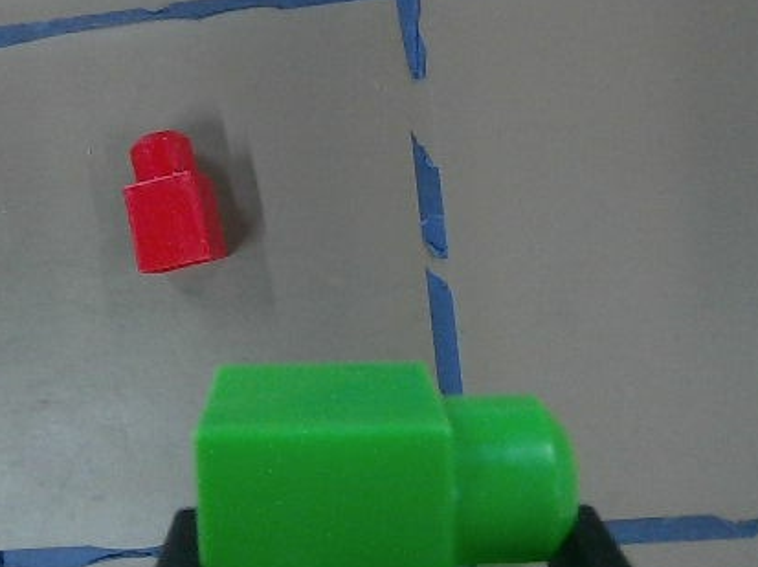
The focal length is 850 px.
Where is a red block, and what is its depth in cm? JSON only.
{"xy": [171, 200], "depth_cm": 35.0}
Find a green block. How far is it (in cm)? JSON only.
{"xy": [349, 489], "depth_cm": 12.3}
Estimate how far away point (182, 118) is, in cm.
38.2
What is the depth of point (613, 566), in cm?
12.9
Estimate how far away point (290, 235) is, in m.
0.374
